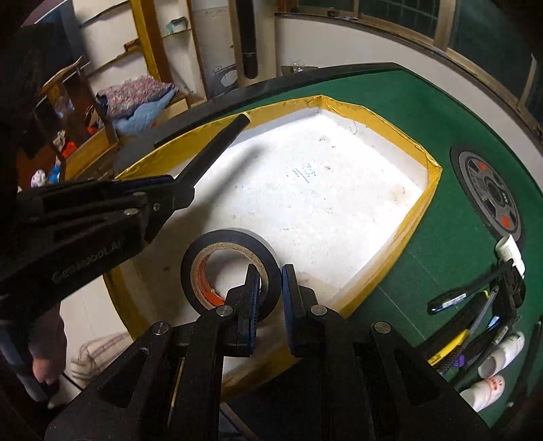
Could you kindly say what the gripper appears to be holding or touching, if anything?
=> A black ring-shaped object, it seems
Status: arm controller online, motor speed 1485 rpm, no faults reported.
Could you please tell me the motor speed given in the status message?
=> 1485 rpm
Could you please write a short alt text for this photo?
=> A black gripper reaches into a yellow-rimmed white tray on a green surface.
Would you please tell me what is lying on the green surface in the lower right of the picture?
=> A cluster of pens or marker-like items
Is it more than 30 centimeters from the camera to the tray at pixel [431, 176]?
=> No
